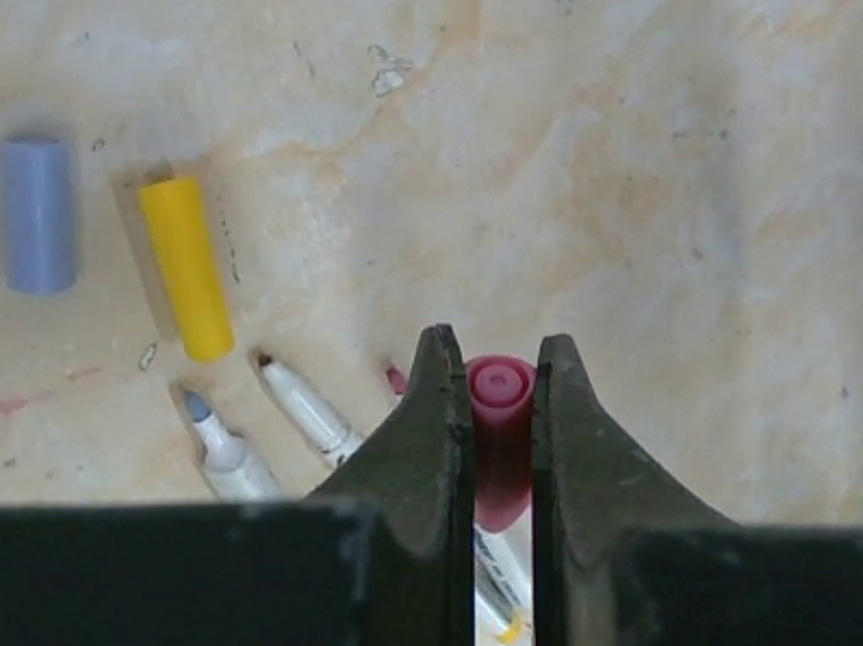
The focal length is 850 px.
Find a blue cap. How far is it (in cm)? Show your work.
Location: (35, 163)
Edges: (35, 134), (42, 292)
Size in the image = √((42 − 35)² + (292 − 134)²) = 158 px
Real size ≈ 3.1 cm
Depth = focal length × real size ÷ size in the image = 850 × 3.1 ÷ 158 = 16.7 cm
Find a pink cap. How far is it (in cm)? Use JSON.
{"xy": [499, 380], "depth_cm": 11.9}
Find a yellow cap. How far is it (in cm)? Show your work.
Location: (176, 217)
Edges: (166, 180), (211, 359)
Size in the image = √((211 − 166)² + (359 − 180)²) = 185 px
Real size ≈ 4.1 cm
Depth = focal length × real size ÷ size in the image = 850 × 4.1 ÷ 185 = 18.8 cm
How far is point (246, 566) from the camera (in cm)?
3.3
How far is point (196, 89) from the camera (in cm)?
18.5
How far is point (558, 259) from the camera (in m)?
0.252
